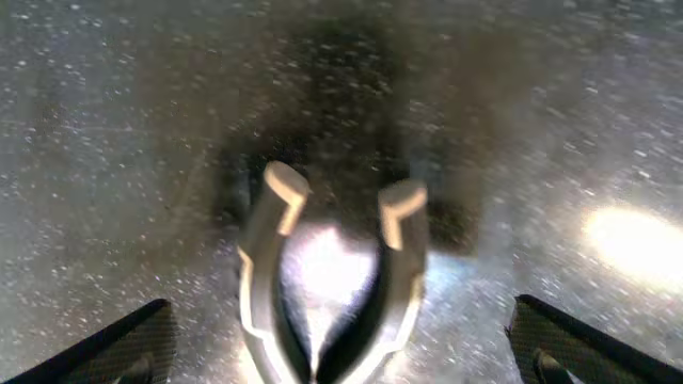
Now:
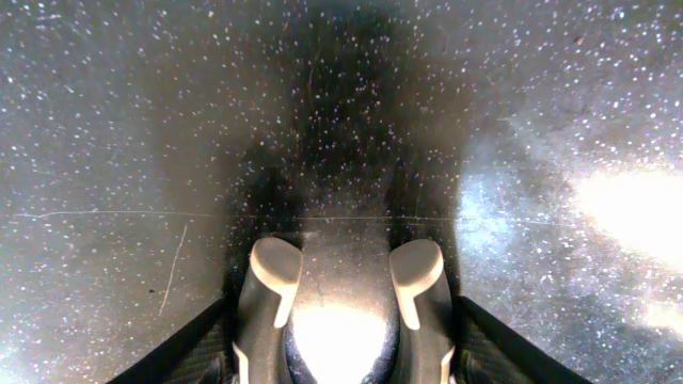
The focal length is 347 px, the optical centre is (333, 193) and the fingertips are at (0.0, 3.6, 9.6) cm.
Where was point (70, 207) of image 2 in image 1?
[108, 124]
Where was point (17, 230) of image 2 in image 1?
[59, 141]
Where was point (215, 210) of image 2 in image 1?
[230, 139]
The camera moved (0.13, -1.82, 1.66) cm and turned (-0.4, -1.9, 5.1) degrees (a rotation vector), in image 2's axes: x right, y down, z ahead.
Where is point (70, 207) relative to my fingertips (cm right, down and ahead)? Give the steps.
Same point in image 1: (108, 124)
Lens distortion: small
Without the rotation = (108, 124) rotated by (0.4, 1.9, -5.1) degrees = (119, 142)
Disparity in y = 142 − 207 = -65 px
Pixels from centre = 142 − 193 = -51 px
Depth = (focal length × move down − pixels from centre × move ahead) ÷ disparity = (347 × (-1.82) − (-51) × 1.66) ÷ (-65) = (-631.54 − (-84.66)) ÷ (-65) = -546.88 ÷ (-65) = 8.4 cm
Right of the camera = (x − centre x) × depth ÷ focal length = (70 − 333) × 8.4 ÷ 347 = -6.4 cm
Down from the camera = (y − centre y) × depth ÷ focal length = (207 − 193) × 8.4 ÷ 347 = 0.3 cm
From the fingertips = (right, down, depth) − fingertips = (-6.4, 0.3, 8.4) − (0.0, 3.6, 9.6) = (-6.4, -3.3, -1.2) cm
Would the fingertips close on that exact spot? no
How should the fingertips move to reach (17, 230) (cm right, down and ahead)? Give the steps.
Same point in image 1: (59, 141)
Lens distortion: small
Without the rotation = (59, 141) rotated by (0.4, 1.9, -5.1) degrees = (73, 163)
Disparity in y = 163 − 230 = -67 px
Pixels from centre = 163 − 193 = -30 px
Depth = (focal length × move down − pixels from centre × move ahead) ÷ disparity = (347 × (-1.82) − (-30) × 1.66) ÷ (-67) = (-631.54 − (-49.8)) ÷ (-67) = -581.74 ÷ (-67) = 8.7 cm
Right of the camera = (x − centre x) × depth ÷ focal length = (17 − 333) × 8.7 ÷ 347 = -7.9 cm
Down from the camera = (y − centre y) × depth ÷ focal length = (230 − 193) × 8.7 ÷ 347 = 0.9 cm
From the fingertips = (right, down, depth) − fingertips = (-7.9, 0.9, 8.7) − (0.0, 3.6, 9.6) = (-7.9, -2.7, -0.9) cm
Would the fingertips close on that exact spot? no
